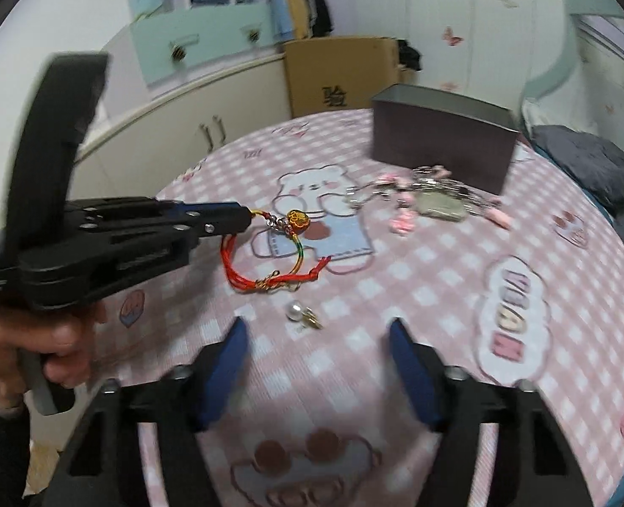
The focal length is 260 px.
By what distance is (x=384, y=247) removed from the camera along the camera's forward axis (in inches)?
6.80

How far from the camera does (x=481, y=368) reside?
0.108m

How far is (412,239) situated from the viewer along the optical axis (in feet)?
0.574

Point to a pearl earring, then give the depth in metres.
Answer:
(295,311), 0.147 metres

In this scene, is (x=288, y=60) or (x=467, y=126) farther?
(x=288, y=60)

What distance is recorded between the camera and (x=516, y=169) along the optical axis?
229mm

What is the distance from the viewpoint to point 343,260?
0.170 m

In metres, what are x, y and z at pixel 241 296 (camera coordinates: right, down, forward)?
(-0.044, 0.027, 0.159)

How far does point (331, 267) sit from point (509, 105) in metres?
1.792

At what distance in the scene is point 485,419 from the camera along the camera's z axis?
0.057m

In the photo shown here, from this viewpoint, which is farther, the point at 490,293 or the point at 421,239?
the point at 421,239

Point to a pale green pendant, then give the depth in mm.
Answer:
(437, 200), 193 mm

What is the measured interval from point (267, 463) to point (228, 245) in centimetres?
14.6

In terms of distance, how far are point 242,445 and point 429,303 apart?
0.127 metres

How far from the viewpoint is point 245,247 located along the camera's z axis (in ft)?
0.616

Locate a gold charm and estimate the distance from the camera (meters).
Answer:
(298, 220), 0.191 meters

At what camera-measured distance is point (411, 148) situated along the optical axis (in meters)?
0.223

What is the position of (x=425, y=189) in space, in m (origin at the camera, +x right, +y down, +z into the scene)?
(0.095, -0.054, 0.202)

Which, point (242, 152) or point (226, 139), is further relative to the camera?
point (226, 139)

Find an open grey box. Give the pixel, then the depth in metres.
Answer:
(441, 145), 0.202 metres
